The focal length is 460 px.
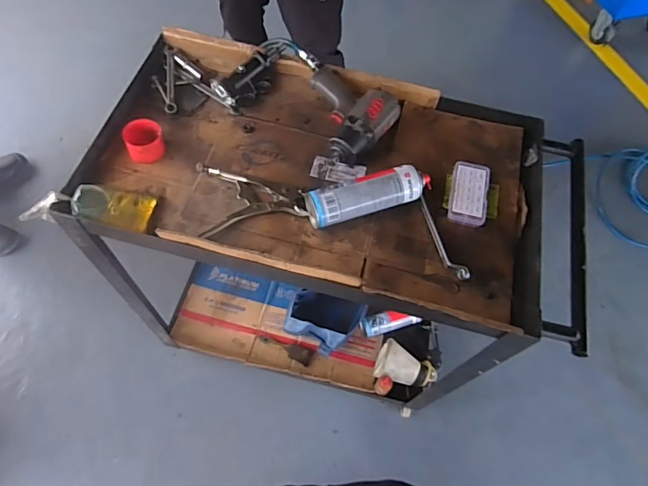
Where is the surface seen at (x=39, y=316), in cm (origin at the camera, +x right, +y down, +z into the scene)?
(-95.5, 24.5, 154.4)

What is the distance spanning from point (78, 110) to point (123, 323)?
107.0cm

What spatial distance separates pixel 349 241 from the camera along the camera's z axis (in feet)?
2.613

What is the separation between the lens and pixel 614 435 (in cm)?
159.0

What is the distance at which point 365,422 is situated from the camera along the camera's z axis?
1.464 metres

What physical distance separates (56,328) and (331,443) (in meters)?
0.976

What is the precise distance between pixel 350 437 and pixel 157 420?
23.55 inches

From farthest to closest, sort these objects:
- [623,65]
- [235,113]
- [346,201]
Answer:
1. [623,65]
2. [235,113]
3. [346,201]

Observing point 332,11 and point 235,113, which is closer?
point 235,113

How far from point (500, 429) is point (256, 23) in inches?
64.49

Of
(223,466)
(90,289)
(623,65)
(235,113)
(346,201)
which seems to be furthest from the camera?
(623,65)

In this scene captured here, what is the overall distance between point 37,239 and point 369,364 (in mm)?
1240

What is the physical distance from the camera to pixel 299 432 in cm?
145.4

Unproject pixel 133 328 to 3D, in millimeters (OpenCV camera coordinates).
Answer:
(-621, 278, 1505)

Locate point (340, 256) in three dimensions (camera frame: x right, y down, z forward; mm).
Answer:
(28, 22, 781)

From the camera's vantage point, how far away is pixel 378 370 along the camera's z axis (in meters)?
1.372

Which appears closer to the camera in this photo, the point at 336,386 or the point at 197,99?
the point at 197,99

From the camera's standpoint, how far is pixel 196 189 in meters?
0.836

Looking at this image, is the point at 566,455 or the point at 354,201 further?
the point at 566,455

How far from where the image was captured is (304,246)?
0.789 meters

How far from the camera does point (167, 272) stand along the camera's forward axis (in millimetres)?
1498

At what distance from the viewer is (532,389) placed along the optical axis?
5.215 ft

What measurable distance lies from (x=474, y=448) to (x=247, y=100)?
52.02 inches
